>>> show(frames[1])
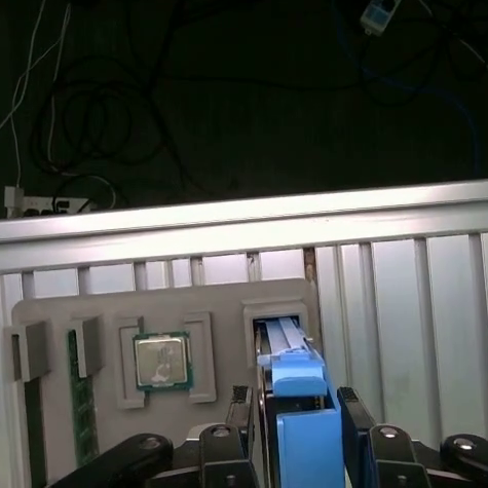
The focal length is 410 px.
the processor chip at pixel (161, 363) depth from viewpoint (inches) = 10.4
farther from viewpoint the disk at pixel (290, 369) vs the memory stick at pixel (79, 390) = memory stick
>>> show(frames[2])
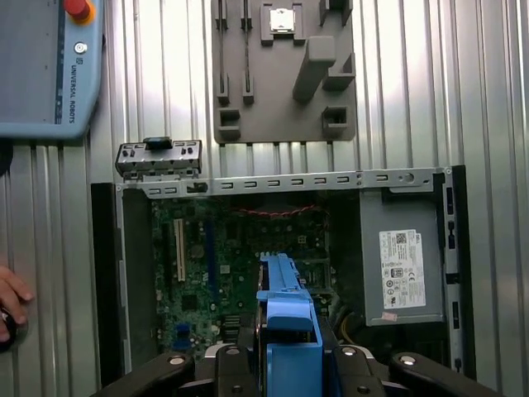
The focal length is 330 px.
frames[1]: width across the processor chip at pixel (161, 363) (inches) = 1.4
